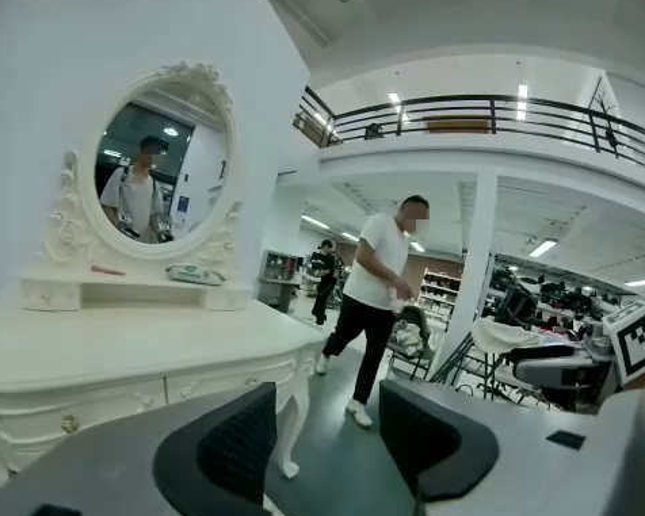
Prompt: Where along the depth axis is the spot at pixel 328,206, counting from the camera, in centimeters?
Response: 482.5 cm

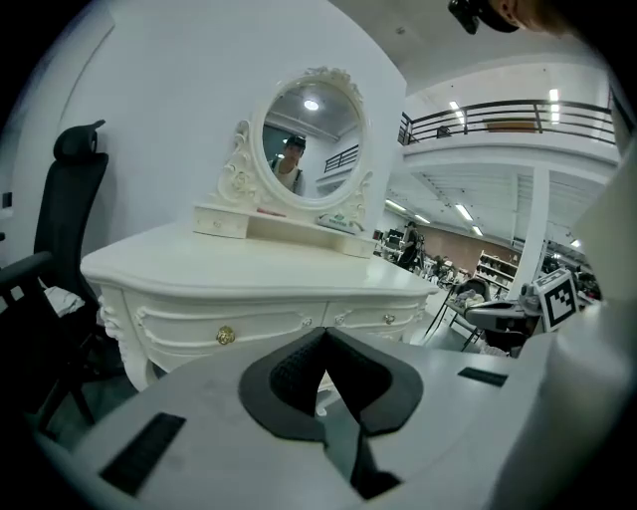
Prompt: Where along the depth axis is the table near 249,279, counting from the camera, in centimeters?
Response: 23.2 cm

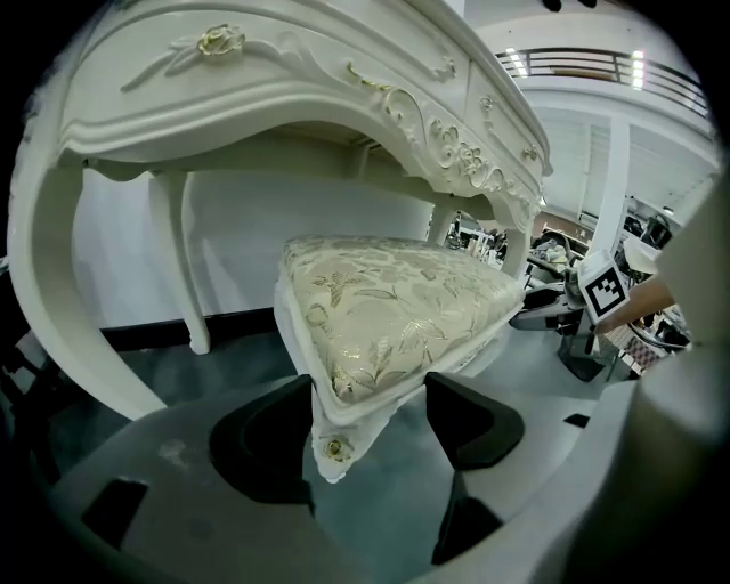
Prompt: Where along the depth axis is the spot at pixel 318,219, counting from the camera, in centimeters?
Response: 50.8 cm

